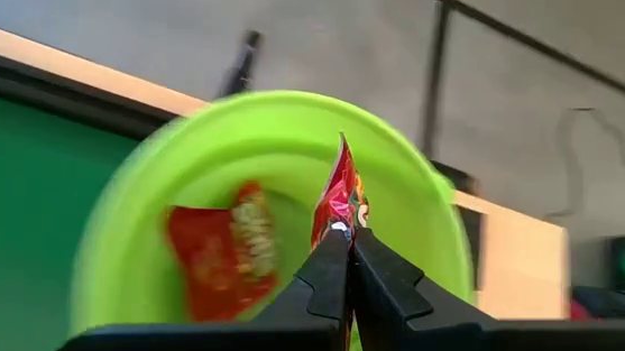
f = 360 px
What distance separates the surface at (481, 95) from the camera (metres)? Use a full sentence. From the lens, the surface at (481, 95) is about 1.601 metres away.
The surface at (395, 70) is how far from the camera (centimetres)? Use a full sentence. The depth of the surface at (395, 70) is 148.3 centimetres.
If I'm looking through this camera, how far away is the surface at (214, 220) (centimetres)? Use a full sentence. The estimated depth of the surface at (214, 220) from the camera is 19.2 centimetres.
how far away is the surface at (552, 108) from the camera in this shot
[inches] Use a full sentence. The range from the camera to the surface at (552, 108) is 68.1 inches.
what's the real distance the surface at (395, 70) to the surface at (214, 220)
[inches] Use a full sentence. The direct distance between the surface at (395, 70) and the surface at (214, 220) works out to 55.9 inches.
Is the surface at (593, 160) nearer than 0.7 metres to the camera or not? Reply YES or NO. NO
